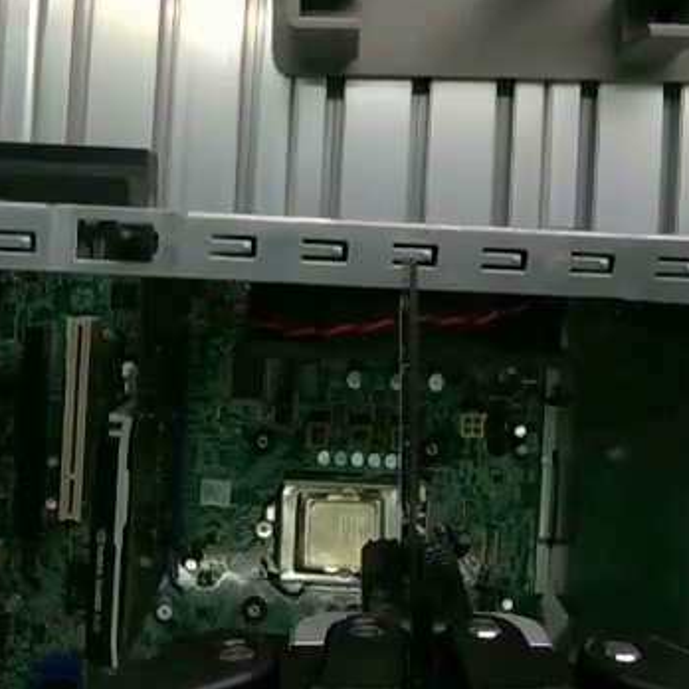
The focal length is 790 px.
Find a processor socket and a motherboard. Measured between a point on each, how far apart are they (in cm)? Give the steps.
Processor socket: at (329, 519), depth ≈ 34.4 cm
Motherboard: at (161, 513), depth ≈ 31.5 cm
Offset across the image ≈ 6.8 cm
Depth offset = 34.4 − 31.5 = 2.9 cm
Total distance = √(offset across the image² + depth offset²) = √(6.8² + 2.9²) = 7.4 cm
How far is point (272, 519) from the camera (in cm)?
34.7
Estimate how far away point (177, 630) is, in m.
0.346
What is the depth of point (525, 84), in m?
0.365
